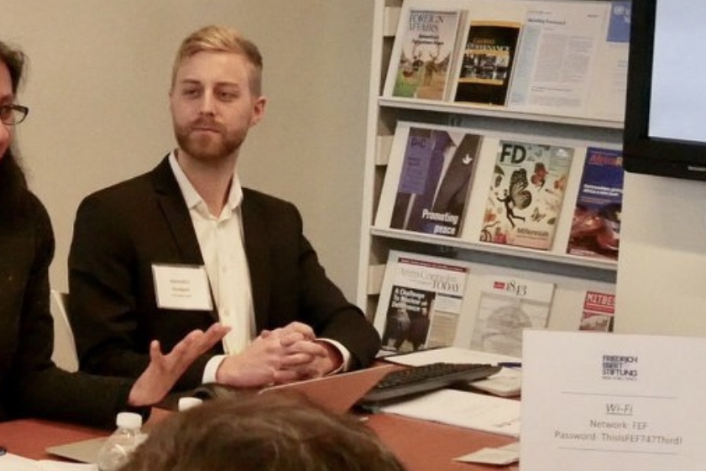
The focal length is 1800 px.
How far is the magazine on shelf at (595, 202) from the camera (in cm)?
529.3
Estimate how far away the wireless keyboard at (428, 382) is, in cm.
352.3
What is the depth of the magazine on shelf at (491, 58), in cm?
545.7
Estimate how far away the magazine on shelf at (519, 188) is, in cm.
546.1
